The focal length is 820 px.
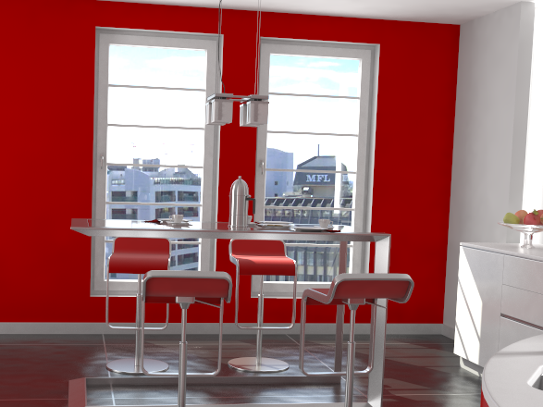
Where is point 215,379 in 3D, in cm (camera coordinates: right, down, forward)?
(-34, 109, 499)

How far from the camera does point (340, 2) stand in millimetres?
6242

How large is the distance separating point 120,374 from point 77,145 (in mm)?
2016

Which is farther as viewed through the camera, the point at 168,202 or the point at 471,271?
the point at 168,202

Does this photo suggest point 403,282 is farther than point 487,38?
No

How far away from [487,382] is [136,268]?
371 cm

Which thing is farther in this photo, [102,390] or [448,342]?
[448,342]

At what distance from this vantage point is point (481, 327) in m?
5.46

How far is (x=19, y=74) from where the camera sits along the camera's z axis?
621cm

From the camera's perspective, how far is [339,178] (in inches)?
274

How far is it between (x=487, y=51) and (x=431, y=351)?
7.73 feet

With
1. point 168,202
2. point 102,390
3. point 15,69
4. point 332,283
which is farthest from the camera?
point 168,202

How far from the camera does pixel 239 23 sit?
21.6 feet

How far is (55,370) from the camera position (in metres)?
5.15

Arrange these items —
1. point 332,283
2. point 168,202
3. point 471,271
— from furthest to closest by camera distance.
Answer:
point 168,202 → point 471,271 → point 332,283

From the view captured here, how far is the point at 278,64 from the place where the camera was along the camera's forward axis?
6.80m

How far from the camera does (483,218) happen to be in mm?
6491

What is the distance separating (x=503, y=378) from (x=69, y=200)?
16.6 feet

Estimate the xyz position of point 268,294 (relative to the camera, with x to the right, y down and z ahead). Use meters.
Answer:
(-0.02, 0.76, 6.86)

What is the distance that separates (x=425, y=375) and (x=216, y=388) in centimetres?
150

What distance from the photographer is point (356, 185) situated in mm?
6978

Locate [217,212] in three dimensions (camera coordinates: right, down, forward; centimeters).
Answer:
(-43, 7, 660)

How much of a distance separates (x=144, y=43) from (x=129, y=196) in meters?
1.21
